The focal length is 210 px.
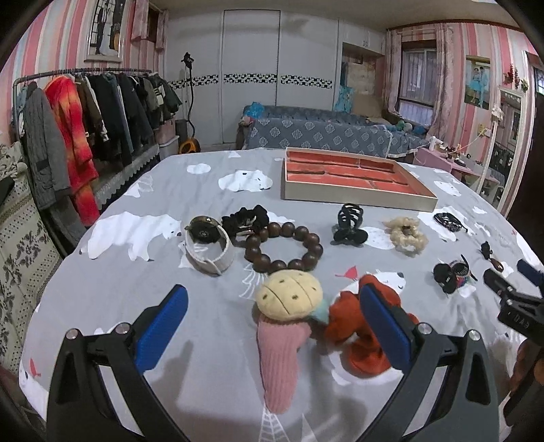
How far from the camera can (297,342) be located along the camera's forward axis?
141mm

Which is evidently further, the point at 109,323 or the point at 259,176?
the point at 259,176

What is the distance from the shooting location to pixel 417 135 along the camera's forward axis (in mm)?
2247

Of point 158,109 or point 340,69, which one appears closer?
point 158,109

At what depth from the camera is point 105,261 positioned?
0.215 metres

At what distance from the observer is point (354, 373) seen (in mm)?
131

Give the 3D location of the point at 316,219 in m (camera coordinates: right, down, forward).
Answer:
(0.069, -0.005, 0.321)

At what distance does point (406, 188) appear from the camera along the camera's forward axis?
0.441m

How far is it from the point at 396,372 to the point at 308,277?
12.7 cm

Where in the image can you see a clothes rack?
(85, 112)

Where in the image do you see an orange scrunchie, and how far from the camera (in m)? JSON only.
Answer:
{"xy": [354, 326], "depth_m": 0.131}

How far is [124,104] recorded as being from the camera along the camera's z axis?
3.873 feet

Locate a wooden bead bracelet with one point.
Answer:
[284, 247]

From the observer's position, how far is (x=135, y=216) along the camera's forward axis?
0.990 ft

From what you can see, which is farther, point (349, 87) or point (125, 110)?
point (349, 87)

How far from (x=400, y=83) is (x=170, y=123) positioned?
148.16 inches

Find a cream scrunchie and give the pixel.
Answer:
(406,235)

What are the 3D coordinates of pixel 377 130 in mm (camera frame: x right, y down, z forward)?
(976, -864, 1635)

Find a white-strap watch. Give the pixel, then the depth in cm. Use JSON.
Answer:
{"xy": [207, 245], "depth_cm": 26.4}

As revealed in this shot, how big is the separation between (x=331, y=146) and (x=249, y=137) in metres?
0.685

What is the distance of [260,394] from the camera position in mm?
121

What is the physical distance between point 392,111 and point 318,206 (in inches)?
145.78

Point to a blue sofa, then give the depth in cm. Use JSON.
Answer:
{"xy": [320, 133], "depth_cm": 157.5}
